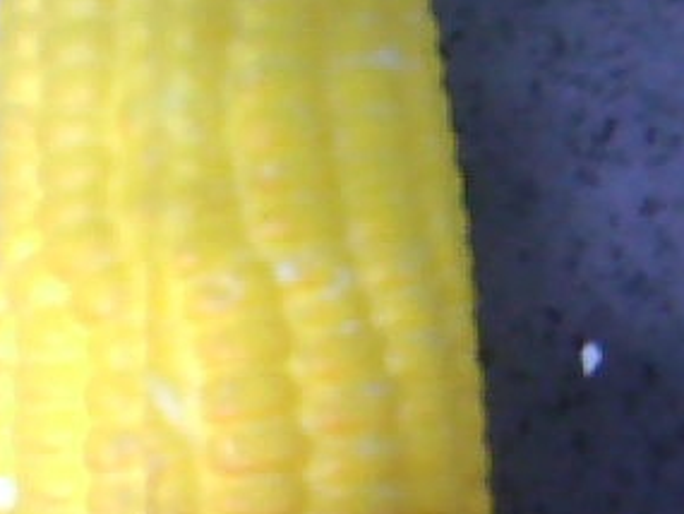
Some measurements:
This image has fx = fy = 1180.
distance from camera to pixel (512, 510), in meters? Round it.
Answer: 0.14 meters.
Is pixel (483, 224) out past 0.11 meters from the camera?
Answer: Yes.
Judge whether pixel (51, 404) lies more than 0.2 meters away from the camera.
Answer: No.
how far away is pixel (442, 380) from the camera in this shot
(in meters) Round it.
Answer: 0.09 meters.
